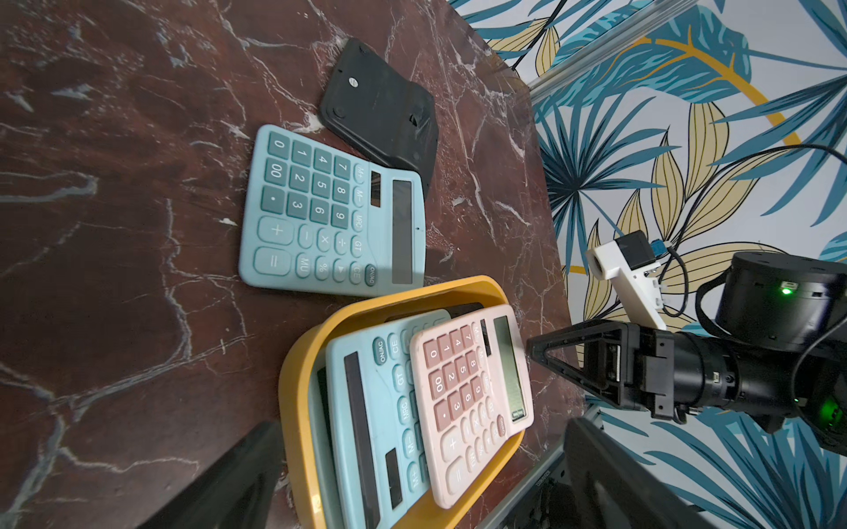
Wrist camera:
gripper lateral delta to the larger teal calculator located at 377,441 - 3 cm left
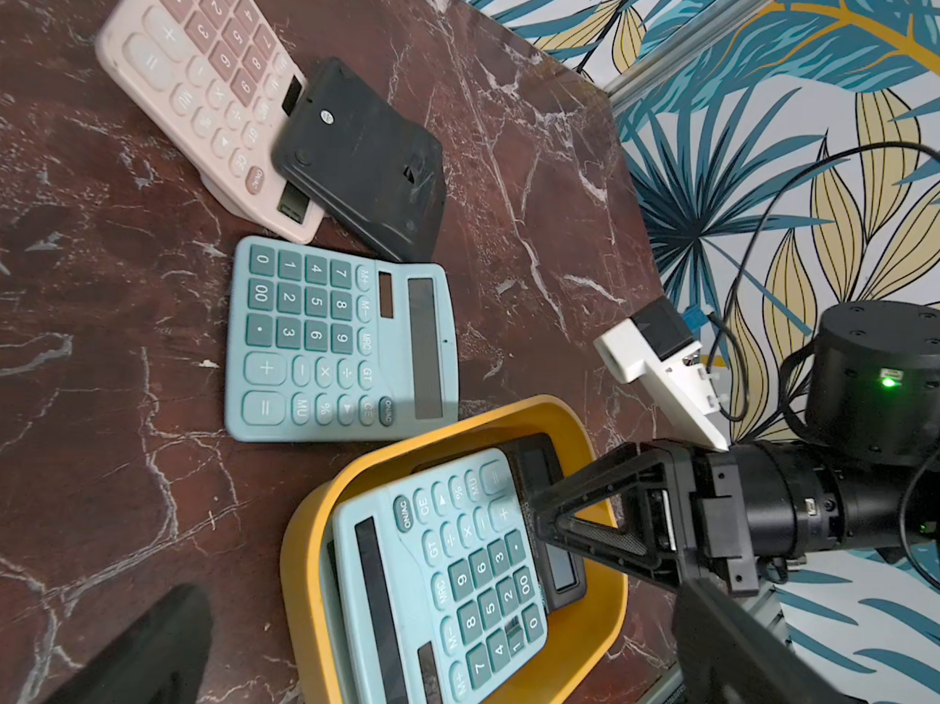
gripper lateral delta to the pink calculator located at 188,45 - 14 cm left
